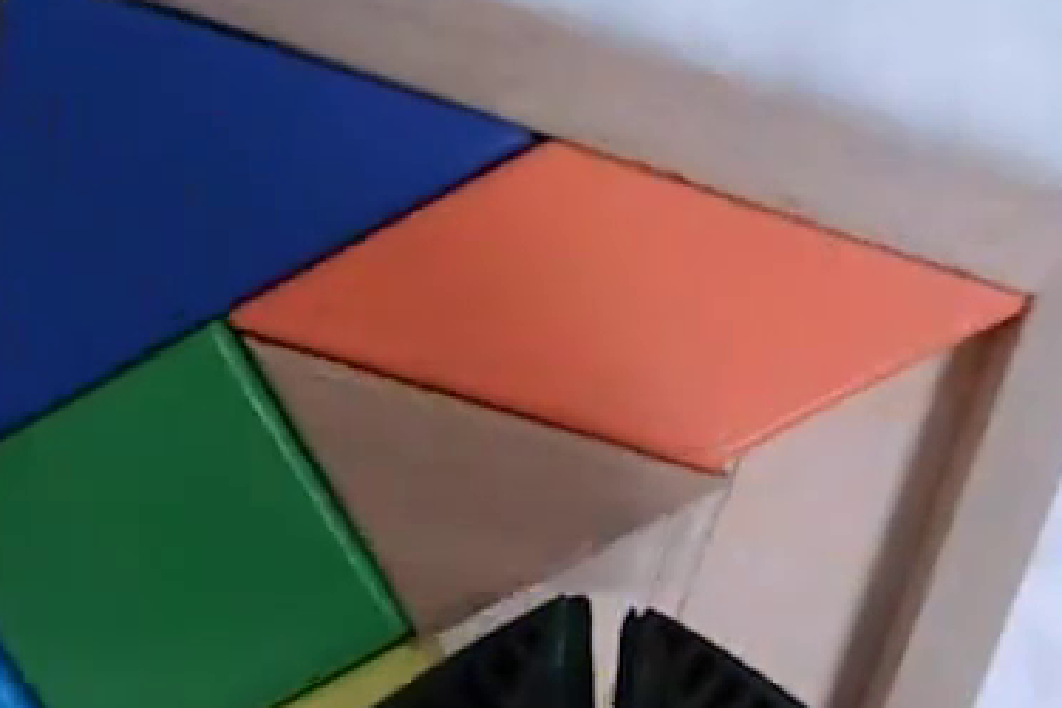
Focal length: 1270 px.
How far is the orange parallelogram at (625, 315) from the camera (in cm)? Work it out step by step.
Physical span: about 2.6 cm
Endpoints: (589, 436), (667, 178)
Span in pixels = sqrt((667 - 589)^2 + (436 - 178)^2) = 270 px
Depth = focal length * physical span / span in pixels = 1270 * 2.6 / 270 = 12.2 cm
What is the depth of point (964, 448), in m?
0.13
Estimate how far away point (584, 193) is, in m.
0.12
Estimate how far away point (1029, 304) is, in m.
0.13
